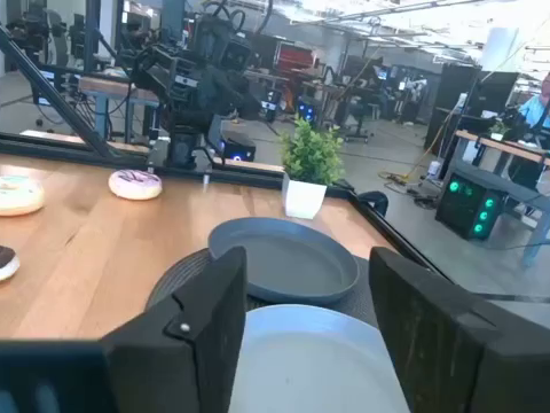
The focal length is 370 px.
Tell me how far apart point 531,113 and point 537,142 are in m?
0.320

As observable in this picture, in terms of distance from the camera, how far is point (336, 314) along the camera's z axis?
0.377 metres

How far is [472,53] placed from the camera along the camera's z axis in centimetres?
423.1

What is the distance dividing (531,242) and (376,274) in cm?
372.8

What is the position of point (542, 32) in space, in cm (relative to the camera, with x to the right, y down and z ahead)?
(269.5, -174.9, 379.2)

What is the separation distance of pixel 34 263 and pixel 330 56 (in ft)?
14.038

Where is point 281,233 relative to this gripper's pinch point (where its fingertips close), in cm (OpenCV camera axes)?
(0.1, 2.2, 45.6)

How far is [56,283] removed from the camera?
36.7 cm

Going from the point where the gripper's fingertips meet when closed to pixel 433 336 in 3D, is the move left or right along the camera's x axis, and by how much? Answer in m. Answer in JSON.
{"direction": "right", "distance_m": 0.023}

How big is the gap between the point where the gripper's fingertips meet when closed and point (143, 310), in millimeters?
291

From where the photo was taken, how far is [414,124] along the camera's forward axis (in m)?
4.462

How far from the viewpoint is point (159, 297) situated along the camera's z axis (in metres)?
0.378

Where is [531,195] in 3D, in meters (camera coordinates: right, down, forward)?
(2.110, -0.090, 3.102)

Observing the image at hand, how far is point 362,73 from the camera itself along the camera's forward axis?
428.9 cm

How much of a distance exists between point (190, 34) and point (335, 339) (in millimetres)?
518

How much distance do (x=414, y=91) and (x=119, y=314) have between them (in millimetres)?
4625

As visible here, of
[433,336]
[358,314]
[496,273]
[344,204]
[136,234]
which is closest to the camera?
[433,336]

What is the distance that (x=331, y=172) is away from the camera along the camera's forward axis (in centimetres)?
62.9

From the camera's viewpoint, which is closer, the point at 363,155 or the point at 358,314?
the point at 358,314

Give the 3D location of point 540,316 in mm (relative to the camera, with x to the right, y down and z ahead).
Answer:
(1593, 657, 2257)

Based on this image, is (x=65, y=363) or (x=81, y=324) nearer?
(x=65, y=363)

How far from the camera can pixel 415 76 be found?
14.187ft

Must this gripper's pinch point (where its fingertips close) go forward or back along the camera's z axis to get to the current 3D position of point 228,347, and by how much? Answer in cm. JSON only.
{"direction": "back", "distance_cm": 2.9}

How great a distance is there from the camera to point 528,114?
3.305 metres

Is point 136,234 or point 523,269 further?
point 523,269

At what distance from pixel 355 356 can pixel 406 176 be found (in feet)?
13.458

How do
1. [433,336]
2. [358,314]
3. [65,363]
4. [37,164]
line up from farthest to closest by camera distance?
[37,164] > [358,314] > [433,336] > [65,363]
